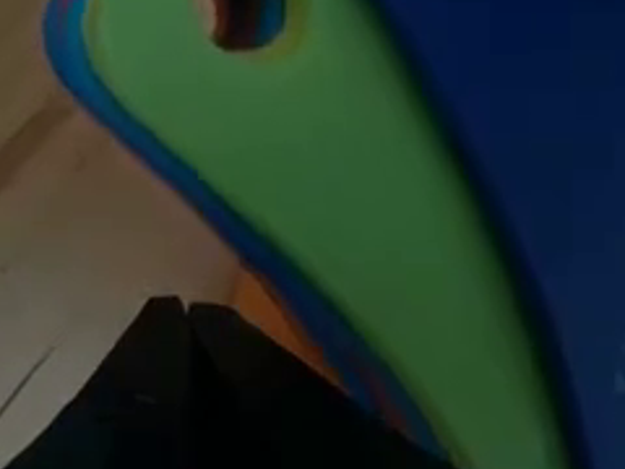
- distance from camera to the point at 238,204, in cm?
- 7.4 centimetres
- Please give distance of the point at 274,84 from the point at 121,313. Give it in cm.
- 7.6 centimetres
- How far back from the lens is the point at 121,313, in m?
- 0.139 metres
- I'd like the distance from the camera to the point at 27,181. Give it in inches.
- 4.9 inches
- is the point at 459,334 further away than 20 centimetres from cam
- No
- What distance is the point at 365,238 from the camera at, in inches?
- 3.1 inches
